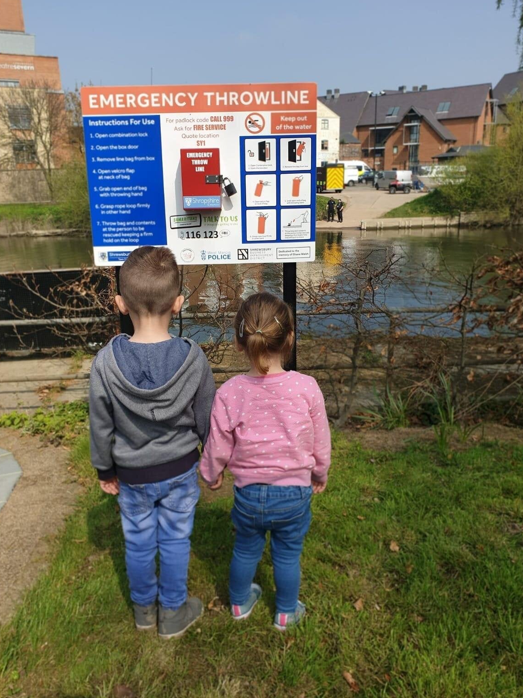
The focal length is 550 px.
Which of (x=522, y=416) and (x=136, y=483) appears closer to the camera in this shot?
(x=136, y=483)

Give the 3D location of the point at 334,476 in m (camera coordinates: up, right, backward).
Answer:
(-0.88, 0.50, -3.83)

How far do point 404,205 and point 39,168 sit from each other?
48871 mm

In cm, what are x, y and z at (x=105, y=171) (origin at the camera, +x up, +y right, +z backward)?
(117, -103, -362)

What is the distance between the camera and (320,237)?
4.72 meters

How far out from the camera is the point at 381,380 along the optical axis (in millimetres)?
5731

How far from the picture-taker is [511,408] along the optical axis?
209 inches

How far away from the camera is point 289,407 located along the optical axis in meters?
2.27

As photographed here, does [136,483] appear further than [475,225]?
No

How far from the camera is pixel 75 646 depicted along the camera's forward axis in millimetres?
2349

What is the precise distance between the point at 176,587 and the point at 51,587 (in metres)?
0.70

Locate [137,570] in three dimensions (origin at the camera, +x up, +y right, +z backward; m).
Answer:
(-0.96, -0.54, -2.40)

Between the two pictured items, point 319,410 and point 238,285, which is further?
point 238,285

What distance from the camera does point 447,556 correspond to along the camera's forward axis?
285 cm

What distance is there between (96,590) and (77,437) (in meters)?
2.09

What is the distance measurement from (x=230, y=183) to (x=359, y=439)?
2324 millimetres

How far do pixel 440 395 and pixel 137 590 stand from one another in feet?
11.5

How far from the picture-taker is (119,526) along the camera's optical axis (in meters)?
3.26

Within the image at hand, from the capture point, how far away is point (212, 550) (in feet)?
9.96

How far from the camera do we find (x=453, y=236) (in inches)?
394

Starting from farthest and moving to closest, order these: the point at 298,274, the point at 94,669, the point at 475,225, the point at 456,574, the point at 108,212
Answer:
the point at 475,225 > the point at 298,274 > the point at 108,212 > the point at 456,574 > the point at 94,669

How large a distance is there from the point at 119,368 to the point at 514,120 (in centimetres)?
3436

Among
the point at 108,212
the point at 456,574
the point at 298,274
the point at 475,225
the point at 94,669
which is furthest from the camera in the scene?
the point at 475,225
